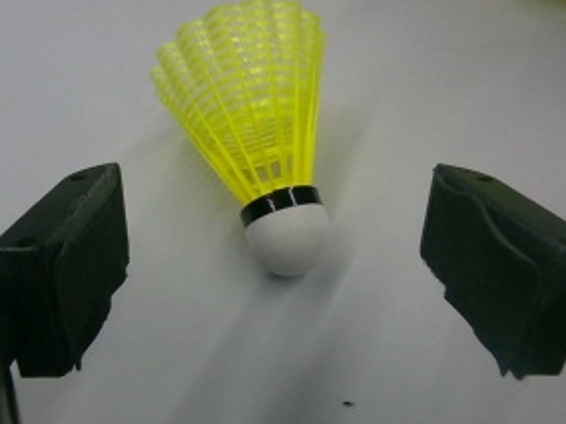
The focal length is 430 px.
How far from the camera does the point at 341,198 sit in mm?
165

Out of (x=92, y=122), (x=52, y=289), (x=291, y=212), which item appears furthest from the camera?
(x=92, y=122)

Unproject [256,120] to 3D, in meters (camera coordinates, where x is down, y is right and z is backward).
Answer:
(-0.029, -0.009, -0.135)

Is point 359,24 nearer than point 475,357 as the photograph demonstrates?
No

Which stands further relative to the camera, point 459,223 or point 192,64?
point 192,64

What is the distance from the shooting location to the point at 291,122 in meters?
0.14

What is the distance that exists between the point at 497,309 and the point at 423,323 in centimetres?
5.9

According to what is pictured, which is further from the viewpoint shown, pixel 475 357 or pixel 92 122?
pixel 92 122

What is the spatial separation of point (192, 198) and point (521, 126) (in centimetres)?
13.9

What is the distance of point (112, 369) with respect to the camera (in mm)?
128

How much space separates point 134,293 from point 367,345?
0.253 feet

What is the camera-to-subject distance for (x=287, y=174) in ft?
0.44

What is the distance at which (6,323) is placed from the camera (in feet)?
0.22

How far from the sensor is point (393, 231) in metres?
0.16

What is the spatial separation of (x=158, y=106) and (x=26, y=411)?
0.13 meters

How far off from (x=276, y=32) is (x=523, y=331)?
0.11 metres

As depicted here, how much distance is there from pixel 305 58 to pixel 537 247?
94 mm

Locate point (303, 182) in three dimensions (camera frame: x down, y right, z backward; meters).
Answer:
(-0.009, 0.006, -0.136)

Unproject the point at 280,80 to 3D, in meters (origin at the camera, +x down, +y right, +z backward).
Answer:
(-0.041, -0.001, -0.136)

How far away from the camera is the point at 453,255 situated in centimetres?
9.5

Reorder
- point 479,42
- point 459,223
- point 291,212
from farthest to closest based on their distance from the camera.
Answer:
point 479,42 → point 291,212 → point 459,223

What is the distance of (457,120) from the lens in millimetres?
189

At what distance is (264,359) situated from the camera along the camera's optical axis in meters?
0.13
